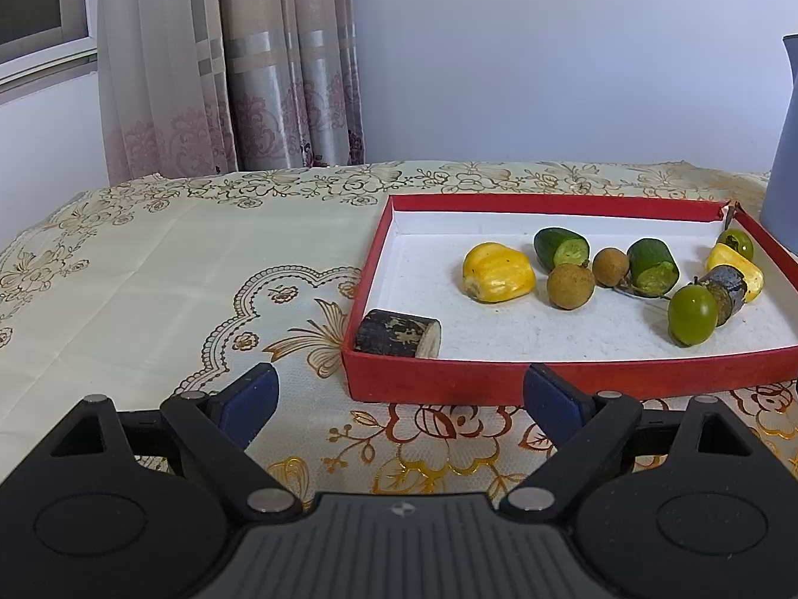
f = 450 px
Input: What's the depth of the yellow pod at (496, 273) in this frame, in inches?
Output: 10.6 inches
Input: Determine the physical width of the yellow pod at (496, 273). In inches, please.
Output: 1.8 inches
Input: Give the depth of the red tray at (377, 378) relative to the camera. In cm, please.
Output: 20.3 centimetres
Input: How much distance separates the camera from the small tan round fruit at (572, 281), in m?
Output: 0.255 metres
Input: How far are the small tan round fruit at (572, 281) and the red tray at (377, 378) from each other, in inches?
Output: 5.2 inches
